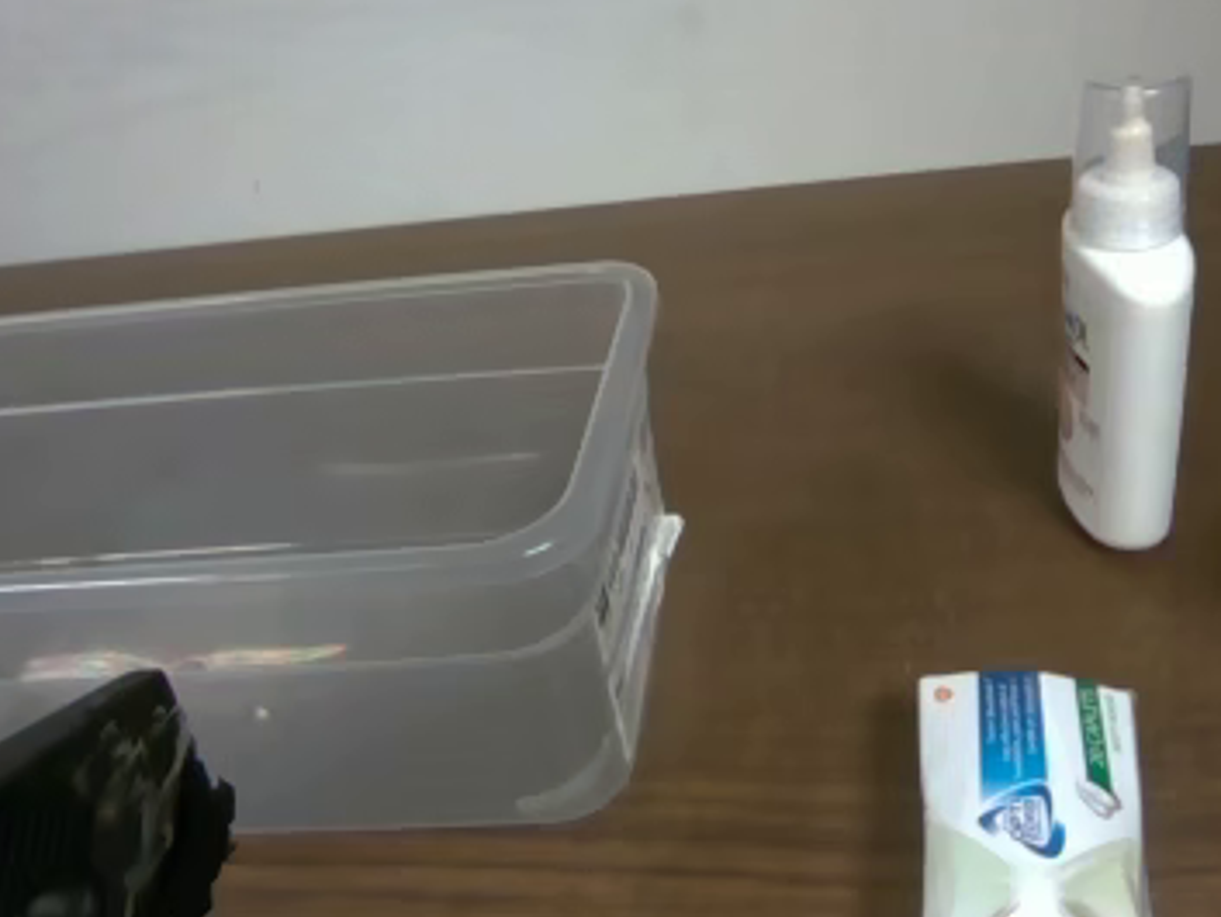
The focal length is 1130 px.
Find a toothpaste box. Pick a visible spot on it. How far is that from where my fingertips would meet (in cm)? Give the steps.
Where the fingertips would meet: pixel (721, 734), depth: about 9.5 cm
Toothpaste box: pixel (1029, 756), depth: about 24.7 cm
Ahead = object depth - fingertip depth = 24.7 - 9.5 = 15.2 cm
Right of the fingertips: about 6.8 cm
Down from the fingertips: about 6.1 cm
Distance = sqrt(ahead^2 + right^2 + down^2) = sqrt(15.2^2 + 6.8^2 + 6.1^2) = 17.7 cm
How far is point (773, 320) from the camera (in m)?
0.50
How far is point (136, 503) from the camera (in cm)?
39.8
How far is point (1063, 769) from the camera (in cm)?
24.2
